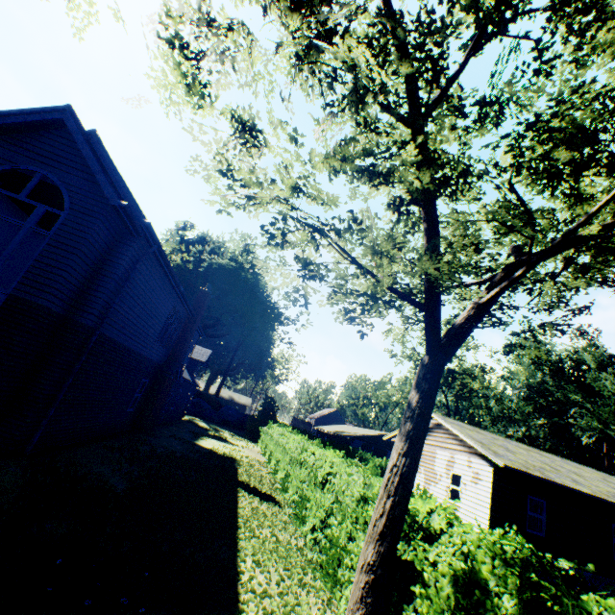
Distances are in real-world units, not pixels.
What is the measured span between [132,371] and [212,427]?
20.3m

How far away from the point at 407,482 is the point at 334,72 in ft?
19.1

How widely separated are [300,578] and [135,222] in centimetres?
988

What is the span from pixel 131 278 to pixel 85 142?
3.91 meters

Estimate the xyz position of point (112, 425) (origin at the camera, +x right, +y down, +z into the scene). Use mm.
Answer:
(-8459, 5117, 13367)

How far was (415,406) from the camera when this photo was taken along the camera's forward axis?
561cm

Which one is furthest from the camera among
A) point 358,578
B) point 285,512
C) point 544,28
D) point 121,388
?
point 121,388

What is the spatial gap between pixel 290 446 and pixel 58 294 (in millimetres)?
12816

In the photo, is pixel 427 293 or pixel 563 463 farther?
pixel 563 463

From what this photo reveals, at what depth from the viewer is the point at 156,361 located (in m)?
16.0

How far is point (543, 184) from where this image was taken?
639 centimetres

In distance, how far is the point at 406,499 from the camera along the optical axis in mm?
5082

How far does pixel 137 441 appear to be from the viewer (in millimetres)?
12453

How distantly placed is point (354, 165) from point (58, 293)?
827 cm

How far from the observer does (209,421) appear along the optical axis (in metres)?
39.7

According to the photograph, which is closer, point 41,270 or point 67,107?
point 41,270

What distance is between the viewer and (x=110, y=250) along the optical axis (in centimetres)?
944

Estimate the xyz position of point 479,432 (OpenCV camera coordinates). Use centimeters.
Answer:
(1098, 803, 1969)

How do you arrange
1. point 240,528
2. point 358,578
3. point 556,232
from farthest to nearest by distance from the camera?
point 240,528, point 556,232, point 358,578

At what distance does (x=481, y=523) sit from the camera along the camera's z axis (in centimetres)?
1482

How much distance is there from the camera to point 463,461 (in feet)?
56.8

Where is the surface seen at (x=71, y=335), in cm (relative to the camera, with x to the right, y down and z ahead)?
(-653, 79, 852)

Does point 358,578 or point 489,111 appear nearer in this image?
point 358,578
